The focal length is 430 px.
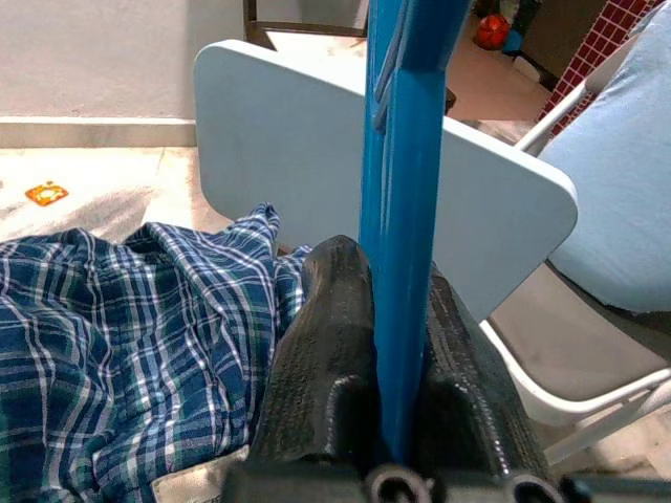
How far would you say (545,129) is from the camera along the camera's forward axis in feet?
2.401

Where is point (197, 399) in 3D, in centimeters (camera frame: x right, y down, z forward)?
(-5.1, 5.7, 15.9)

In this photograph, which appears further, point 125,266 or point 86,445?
point 125,266

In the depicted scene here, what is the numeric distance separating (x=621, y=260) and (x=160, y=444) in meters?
0.591

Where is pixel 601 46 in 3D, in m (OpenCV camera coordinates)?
(0.984, -0.739, 1.581)

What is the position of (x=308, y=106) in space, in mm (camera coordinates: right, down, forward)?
(-24, -126, 385)

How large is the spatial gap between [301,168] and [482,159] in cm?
16.9

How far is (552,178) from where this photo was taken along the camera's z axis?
0.343 meters

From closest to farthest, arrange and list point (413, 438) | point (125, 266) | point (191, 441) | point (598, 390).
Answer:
point (413, 438) → point (191, 441) → point (125, 266) → point (598, 390)

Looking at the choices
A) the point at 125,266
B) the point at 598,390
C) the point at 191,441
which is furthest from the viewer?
the point at 598,390

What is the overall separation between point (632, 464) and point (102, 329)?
41.73 inches

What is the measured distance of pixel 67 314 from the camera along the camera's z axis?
0.188 m

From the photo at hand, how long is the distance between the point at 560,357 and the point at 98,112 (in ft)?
4.071

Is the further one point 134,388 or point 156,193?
point 156,193

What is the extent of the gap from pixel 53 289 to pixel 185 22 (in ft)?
3.567

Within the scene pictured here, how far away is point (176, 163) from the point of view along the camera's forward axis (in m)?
1.239

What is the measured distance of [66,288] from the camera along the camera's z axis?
20.4 centimetres

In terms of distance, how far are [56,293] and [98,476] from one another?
93mm

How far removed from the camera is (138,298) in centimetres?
21.0

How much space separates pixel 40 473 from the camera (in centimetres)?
14.3

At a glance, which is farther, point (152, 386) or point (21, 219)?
point (21, 219)

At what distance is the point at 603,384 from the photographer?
1.623ft

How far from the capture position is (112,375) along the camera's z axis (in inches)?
7.11
